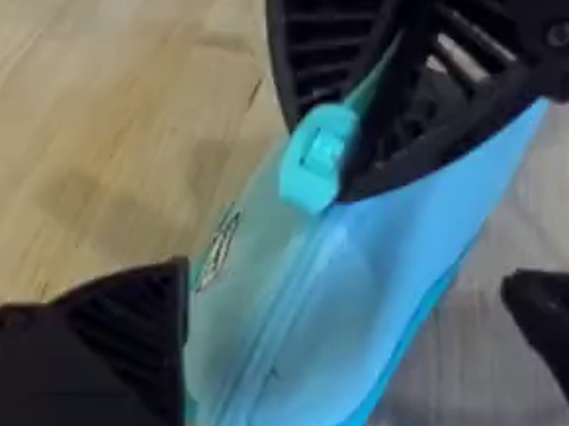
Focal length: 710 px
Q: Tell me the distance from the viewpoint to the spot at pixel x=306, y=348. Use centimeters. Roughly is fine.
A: approx. 21 centimeters
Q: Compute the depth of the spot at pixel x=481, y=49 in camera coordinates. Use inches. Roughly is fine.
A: approx. 7 inches
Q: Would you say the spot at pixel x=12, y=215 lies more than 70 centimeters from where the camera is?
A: nope
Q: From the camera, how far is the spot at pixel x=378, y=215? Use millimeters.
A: approx. 207 millimeters
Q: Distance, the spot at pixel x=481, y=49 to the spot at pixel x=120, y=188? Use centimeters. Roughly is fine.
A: approx. 22 centimeters
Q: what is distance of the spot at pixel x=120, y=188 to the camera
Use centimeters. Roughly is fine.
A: approx. 35 centimeters
